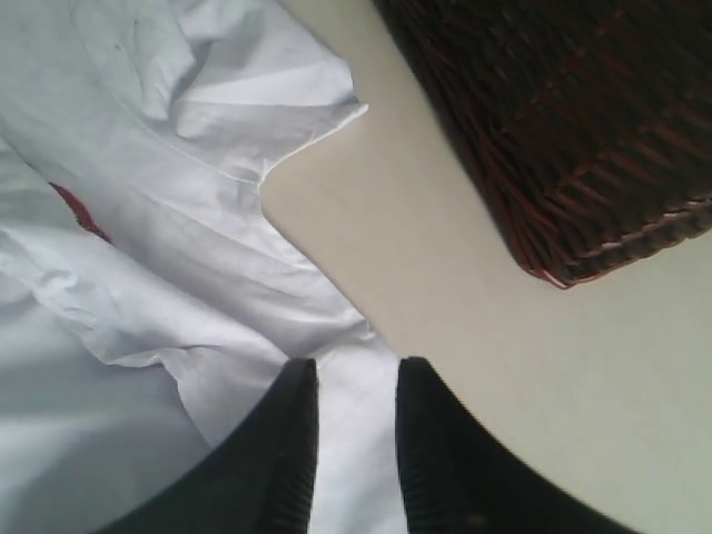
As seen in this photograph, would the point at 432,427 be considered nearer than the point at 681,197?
Yes

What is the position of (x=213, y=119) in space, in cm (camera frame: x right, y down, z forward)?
(-8.4, -7.6, 33.2)

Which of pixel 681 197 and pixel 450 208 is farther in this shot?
pixel 450 208

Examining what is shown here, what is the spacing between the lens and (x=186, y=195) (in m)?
0.311

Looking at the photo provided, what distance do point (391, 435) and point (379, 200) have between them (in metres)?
0.137

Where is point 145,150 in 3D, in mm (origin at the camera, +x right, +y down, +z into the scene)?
(-119, -54, 314)

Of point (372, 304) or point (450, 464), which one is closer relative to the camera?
point (450, 464)

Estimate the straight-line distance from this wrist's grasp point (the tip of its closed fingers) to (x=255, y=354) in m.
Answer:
0.180

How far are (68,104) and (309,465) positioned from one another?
11.25 inches

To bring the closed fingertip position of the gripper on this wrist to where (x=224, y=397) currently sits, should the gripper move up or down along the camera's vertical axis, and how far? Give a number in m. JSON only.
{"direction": "down", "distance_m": 0.042}

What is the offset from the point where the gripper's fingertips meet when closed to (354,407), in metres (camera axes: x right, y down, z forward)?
(-0.001, 0.053, 0.173)

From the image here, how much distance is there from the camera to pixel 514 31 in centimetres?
29.2

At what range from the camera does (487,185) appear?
35.1cm

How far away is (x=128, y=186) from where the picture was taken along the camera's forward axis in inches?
11.96

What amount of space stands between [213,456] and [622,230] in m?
0.262

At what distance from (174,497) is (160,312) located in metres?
0.228

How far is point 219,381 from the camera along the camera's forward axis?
27.8 cm

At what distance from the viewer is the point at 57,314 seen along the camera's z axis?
0.274 meters

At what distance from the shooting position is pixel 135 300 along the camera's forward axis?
280mm

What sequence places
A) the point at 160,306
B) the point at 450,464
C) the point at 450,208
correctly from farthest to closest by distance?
the point at 450,208, the point at 160,306, the point at 450,464

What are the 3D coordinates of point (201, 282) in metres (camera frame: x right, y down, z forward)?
(-0.081, 0.019, 0.295)

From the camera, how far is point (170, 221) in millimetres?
303

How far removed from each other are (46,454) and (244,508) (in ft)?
0.784

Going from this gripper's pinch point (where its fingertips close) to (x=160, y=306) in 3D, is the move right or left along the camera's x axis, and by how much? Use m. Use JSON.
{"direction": "left", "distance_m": 0.101}

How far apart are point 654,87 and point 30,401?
31.6 cm

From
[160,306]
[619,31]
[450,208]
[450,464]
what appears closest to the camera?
[450,464]

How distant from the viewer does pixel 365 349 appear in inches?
12.01
